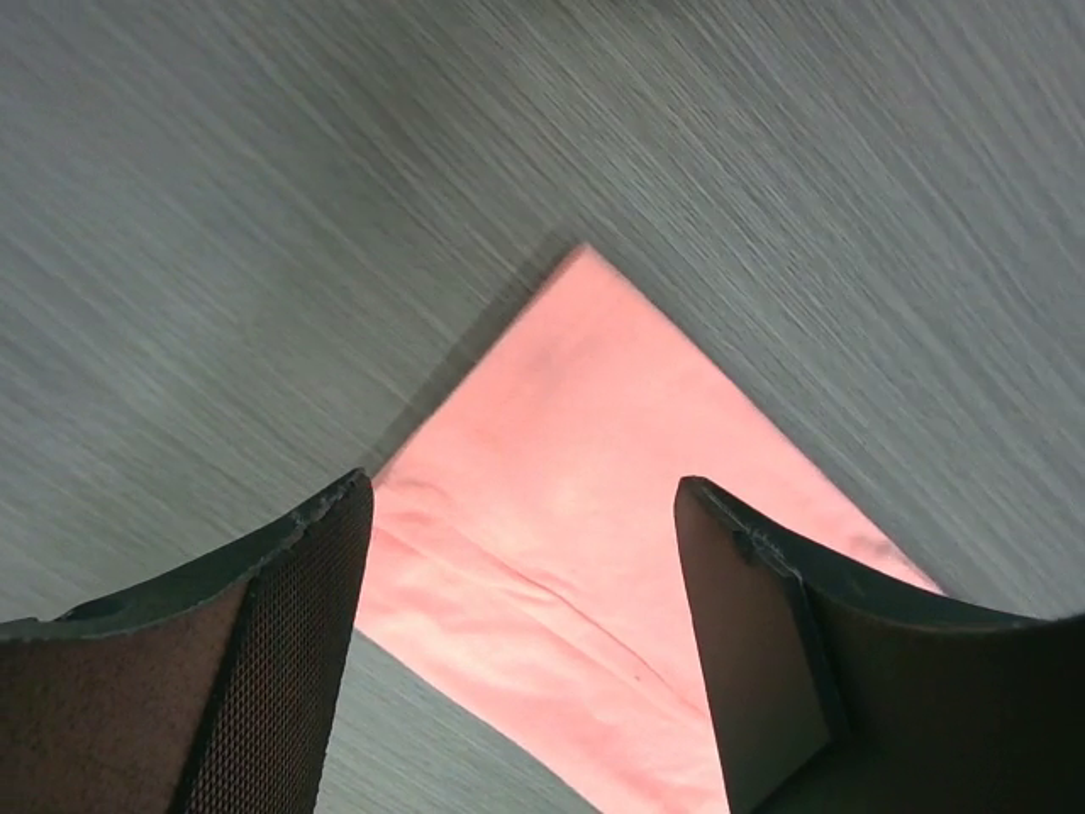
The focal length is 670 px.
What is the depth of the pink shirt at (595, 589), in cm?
29.0
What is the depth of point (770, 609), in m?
0.09
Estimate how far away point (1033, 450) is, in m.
0.32
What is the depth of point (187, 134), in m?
0.23
